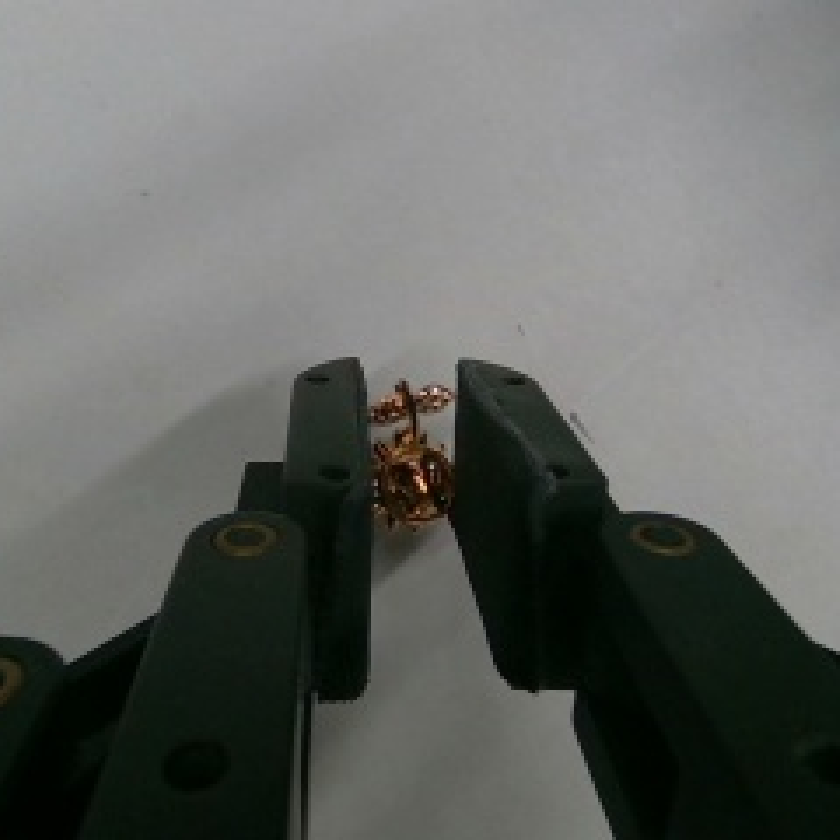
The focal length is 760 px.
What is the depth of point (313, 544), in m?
0.079
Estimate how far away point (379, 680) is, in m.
0.110
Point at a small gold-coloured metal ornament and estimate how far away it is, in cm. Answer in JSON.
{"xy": [411, 463], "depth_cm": 9.8}
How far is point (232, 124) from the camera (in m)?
0.125
